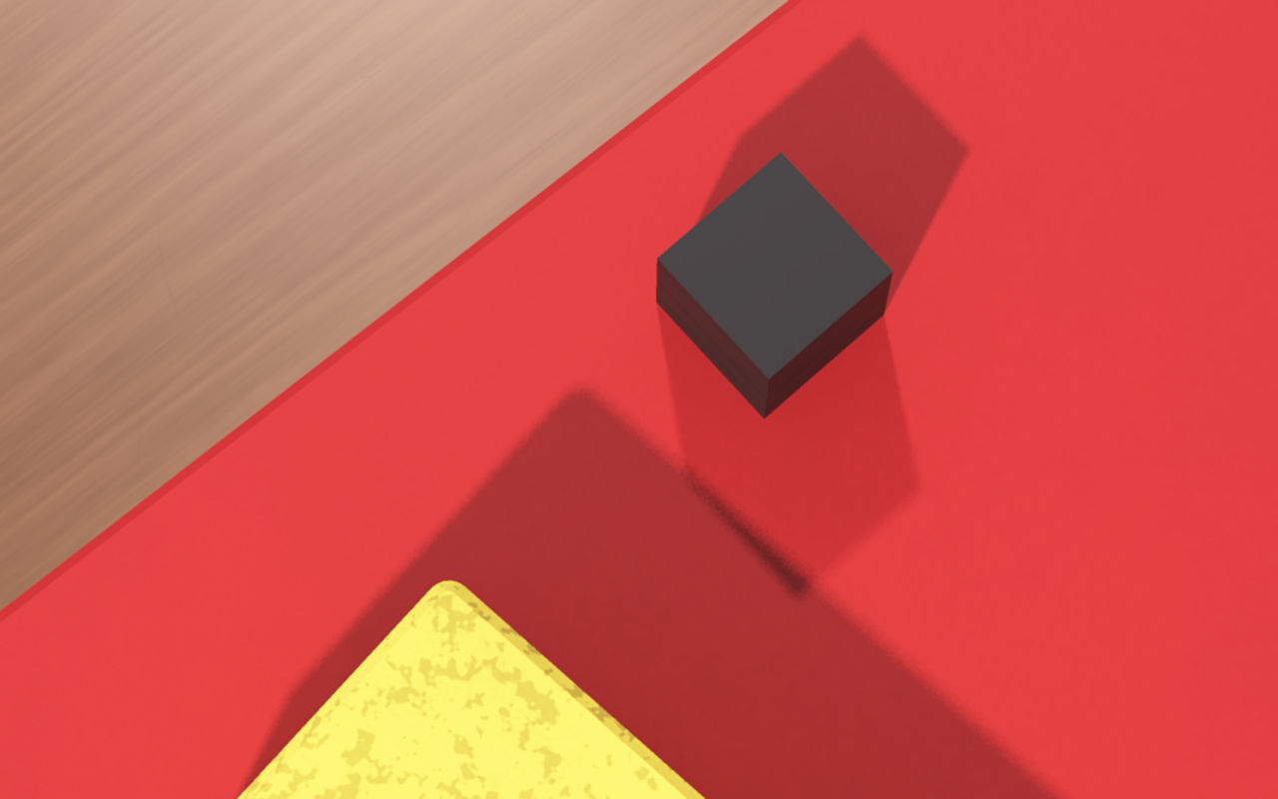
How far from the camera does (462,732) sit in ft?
2.190

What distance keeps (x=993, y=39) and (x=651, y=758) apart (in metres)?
0.141

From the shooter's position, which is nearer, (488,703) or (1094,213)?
(488,703)

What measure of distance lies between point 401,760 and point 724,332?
85 mm

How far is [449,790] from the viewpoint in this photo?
2.183 ft

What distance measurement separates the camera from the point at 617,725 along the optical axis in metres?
0.669

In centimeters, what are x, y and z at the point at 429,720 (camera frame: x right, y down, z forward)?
(-3.1, 4.7, 66.8)

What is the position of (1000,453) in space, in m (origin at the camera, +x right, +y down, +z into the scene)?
(0.057, 0.009, 0.718)

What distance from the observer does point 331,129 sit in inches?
59.60

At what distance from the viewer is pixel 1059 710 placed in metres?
0.708

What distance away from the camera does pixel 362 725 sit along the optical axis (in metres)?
0.668

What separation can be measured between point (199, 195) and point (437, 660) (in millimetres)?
853

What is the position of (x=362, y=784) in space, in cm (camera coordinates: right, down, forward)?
(-4.0, 5.6, 66.6)

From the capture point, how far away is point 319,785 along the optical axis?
66.5 centimetres

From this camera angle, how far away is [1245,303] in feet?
2.376

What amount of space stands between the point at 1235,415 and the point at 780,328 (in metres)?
0.077

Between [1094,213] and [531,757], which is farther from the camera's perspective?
[1094,213]

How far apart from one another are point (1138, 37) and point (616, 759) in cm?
15.5

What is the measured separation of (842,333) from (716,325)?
0.074 ft

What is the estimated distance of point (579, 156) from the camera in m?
1.512
